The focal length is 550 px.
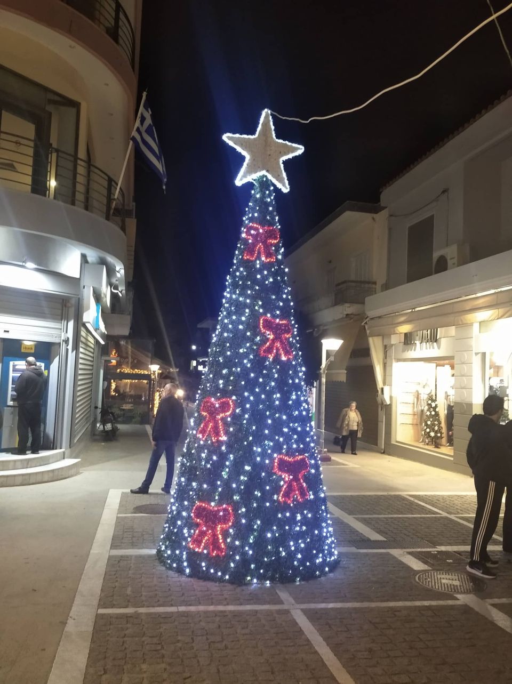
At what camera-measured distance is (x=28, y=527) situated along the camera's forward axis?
22.0 feet

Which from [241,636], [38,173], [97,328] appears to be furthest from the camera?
[97,328]

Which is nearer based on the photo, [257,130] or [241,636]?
[241,636]

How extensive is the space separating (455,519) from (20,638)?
6.19m

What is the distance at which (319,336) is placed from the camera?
68.0ft

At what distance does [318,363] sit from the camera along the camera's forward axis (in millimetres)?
21891

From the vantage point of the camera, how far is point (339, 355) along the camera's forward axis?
17.5 metres

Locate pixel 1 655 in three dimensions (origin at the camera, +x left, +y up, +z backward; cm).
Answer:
(168, -207, -361)

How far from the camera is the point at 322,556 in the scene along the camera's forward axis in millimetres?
5375

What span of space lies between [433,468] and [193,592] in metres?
9.45

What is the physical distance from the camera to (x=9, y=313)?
32.1 ft

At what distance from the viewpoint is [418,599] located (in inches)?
191

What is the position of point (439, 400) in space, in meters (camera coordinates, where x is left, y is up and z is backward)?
(-4.70, -1.49, -13.99)

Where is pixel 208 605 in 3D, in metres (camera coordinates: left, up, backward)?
(0.39, -2.19, -4.54)

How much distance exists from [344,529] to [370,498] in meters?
2.25

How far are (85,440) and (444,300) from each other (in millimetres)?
9727

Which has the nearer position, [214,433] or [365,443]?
[214,433]

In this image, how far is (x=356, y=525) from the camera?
7.50 meters

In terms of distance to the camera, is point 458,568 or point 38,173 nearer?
point 458,568

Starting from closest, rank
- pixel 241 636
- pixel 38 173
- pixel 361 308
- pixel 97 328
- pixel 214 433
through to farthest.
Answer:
pixel 241 636 < pixel 214 433 < pixel 38 173 < pixel 97 328 < pixel 361 308

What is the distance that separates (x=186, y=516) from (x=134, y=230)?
13.5 metres

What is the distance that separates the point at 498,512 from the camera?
18.4ft

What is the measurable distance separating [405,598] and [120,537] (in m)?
3.38
